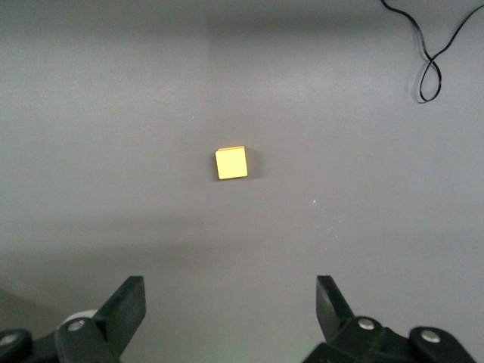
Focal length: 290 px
The yellow cube measures 50 mm across.
From the lens, the yellow cube is about 513 mm away.
